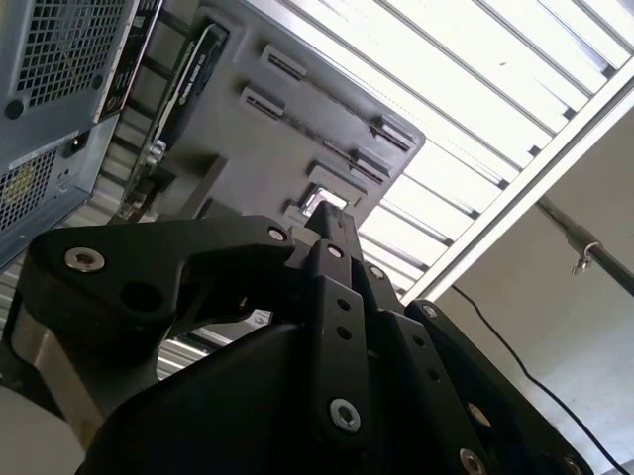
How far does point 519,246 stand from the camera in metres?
0.856

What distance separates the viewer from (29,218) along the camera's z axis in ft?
1.017

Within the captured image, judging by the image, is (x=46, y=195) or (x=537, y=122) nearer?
(x=46, y=195)

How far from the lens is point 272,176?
0.367 m

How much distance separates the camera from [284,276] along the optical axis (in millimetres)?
111

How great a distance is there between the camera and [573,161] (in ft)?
1.189

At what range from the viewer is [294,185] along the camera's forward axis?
371 mm

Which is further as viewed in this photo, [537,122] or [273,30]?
[537,122]

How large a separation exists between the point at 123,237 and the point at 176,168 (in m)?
0.305

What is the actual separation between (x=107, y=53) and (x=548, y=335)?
1.161 meters

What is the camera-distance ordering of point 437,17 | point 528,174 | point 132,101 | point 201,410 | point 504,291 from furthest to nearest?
point 504,291
point 528,174
point 132,101
point 437,17
point 201,410

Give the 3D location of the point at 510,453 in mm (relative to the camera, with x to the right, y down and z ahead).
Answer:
(40, 44, 79)

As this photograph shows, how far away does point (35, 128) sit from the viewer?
220 mm

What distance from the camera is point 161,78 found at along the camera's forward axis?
0.331m

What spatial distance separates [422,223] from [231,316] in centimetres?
32.8

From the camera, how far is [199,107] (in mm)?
335

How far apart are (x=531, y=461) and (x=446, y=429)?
0.022m

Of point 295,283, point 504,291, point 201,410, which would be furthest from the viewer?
point 504,291

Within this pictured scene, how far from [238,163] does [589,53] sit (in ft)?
1.018

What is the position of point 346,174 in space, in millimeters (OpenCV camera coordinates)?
(28, -58, 363)

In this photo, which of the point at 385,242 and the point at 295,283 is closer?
the point at 295,283

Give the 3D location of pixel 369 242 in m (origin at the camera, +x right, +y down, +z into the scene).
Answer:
(0.056, 0.006, 0.414)
